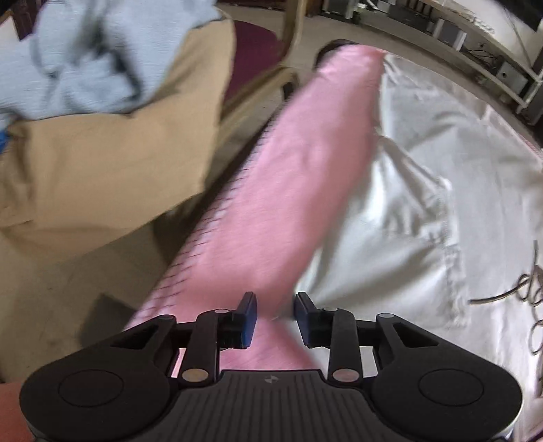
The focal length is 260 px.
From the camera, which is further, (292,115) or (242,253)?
(292,115)

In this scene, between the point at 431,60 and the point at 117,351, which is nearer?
the point at 117,351

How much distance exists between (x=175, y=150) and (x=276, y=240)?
96 mm

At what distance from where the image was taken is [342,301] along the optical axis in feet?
0.549

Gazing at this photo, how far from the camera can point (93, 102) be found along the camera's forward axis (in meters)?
0.130

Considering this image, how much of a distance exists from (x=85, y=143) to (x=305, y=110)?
22.2cm

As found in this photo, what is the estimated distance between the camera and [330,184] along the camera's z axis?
21.8 cm

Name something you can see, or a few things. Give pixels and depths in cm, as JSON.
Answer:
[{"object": "chair", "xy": [270, 46], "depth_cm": 31.4}, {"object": "beige floor", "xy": [343, 29], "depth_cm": 148.3}]

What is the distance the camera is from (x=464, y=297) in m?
0.175

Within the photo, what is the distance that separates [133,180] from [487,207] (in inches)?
13.91

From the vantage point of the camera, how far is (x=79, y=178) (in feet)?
0.402

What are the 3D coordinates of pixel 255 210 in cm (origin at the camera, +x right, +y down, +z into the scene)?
(-1.3, -0.8, 19.9)

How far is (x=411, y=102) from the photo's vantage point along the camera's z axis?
312 millimetres

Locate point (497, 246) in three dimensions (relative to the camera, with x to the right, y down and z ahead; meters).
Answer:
(0.250, 0.022, 0.205)

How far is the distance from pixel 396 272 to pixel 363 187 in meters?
0.078

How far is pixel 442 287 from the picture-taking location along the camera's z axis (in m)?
0.178

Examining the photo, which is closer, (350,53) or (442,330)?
(442,330)

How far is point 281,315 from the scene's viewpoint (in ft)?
0.539
